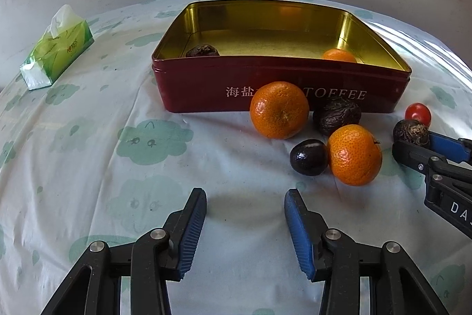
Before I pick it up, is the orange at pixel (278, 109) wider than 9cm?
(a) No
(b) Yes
a
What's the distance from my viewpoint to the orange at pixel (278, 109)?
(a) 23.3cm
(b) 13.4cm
b
